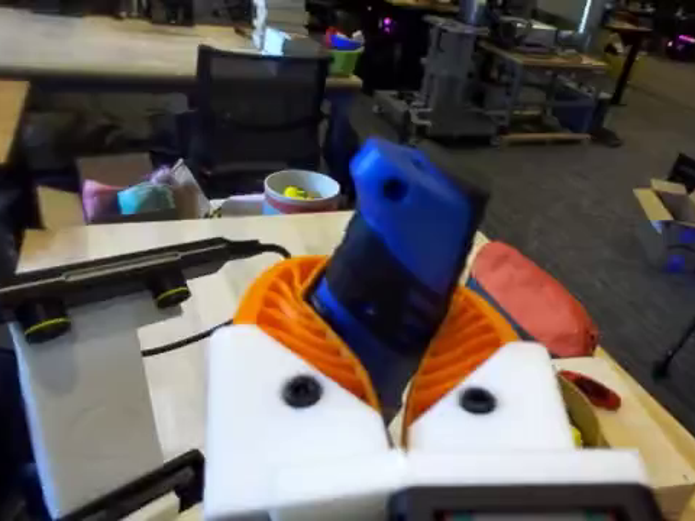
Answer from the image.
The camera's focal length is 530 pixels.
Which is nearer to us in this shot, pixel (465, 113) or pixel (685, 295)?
Pixel (685, 295).

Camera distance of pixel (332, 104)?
2.36 m.

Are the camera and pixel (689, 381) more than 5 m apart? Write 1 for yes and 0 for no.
0

